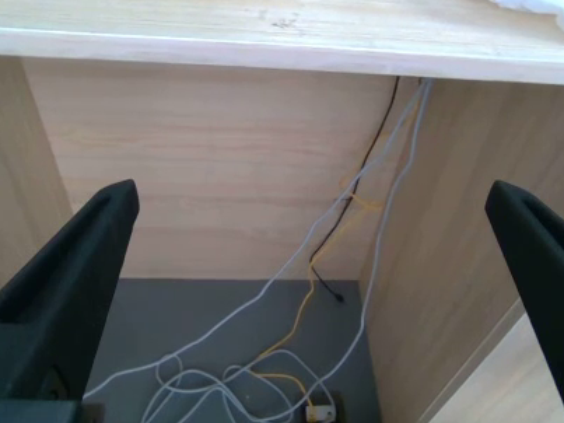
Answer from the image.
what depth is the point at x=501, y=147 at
approx. 639 mm

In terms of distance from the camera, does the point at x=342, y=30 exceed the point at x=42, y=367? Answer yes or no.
yes

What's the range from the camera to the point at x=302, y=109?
approx. 933 mm

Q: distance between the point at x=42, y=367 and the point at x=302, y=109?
approx. 886 mm

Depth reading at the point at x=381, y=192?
approx. 1090 mm

